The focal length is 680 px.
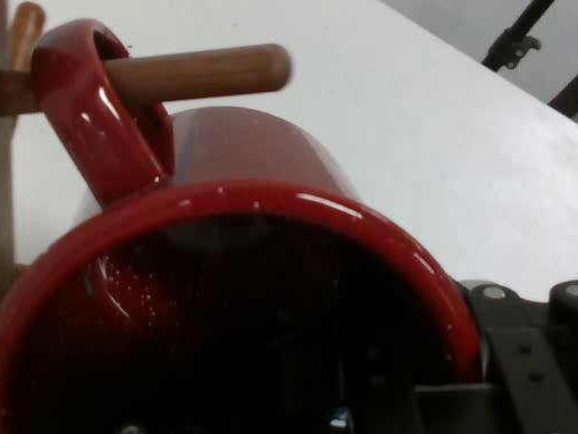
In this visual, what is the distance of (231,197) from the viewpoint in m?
0.12

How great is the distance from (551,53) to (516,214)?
601mm

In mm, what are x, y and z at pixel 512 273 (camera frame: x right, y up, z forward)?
(159, -40, 497)

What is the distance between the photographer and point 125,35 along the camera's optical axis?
0.49 m

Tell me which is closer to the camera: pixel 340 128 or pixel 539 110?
pixel 340 128

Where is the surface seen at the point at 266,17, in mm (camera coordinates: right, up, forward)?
(-18, 160, 548)

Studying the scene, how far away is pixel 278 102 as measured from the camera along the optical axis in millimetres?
507

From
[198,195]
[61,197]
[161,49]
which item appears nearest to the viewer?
[198,195]

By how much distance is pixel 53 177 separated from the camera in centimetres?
41.9

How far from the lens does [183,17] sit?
51.9 centimetres

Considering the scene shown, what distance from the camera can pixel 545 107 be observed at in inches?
23.62

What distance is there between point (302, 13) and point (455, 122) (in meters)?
0.15

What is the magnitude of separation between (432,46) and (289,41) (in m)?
0.13

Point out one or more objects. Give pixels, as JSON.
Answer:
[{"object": "red mug", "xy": [245, 301]}]

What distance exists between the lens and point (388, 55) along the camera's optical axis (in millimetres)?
571

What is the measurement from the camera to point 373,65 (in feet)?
1.83

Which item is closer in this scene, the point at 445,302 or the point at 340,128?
the point at 445,302

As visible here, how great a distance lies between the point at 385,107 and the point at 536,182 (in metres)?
0.13
